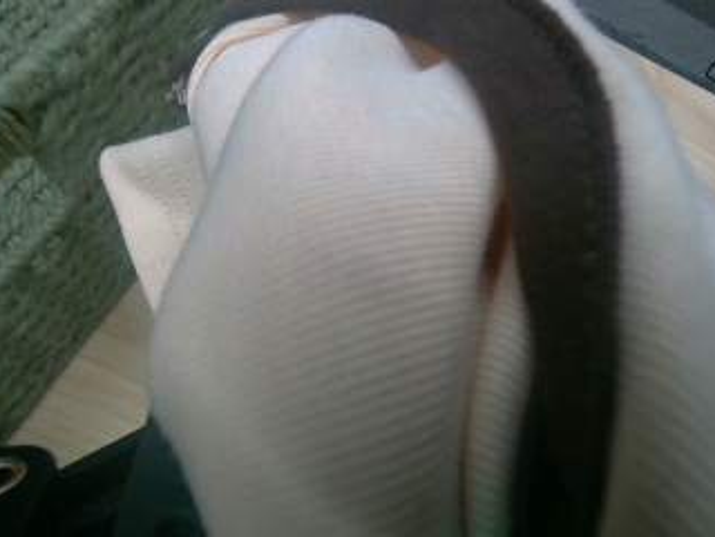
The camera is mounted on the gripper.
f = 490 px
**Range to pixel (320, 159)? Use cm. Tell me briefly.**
About 5.8 cm.

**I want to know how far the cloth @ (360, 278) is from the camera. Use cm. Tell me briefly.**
5.5 cm from the camera.

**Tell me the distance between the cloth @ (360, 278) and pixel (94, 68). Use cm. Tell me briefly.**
Straight line: 12.4 cm.

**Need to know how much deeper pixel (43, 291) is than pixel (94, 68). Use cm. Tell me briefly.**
I'd say 3.0 cm.

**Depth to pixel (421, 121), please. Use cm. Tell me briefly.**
Maybe 6.2 cm.

